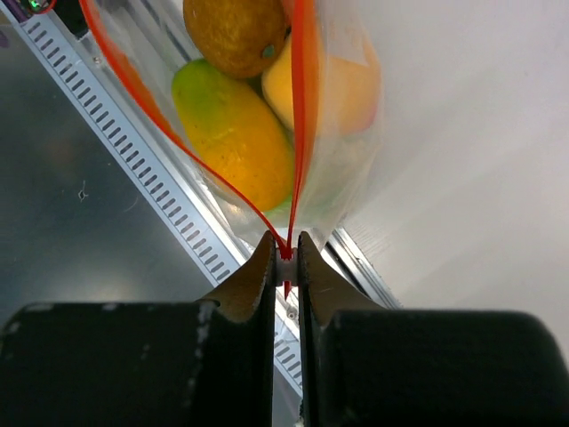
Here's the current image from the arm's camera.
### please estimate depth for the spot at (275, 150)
~0.247 m

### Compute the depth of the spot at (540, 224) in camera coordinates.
~0.376 m

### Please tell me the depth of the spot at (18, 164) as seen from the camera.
~0.417 m

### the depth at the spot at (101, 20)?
~0.391 m

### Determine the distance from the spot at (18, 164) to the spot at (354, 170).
~0.388 m

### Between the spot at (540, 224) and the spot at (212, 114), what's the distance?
~0.368 m

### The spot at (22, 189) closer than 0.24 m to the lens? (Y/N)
N

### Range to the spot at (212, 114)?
~0.237 m

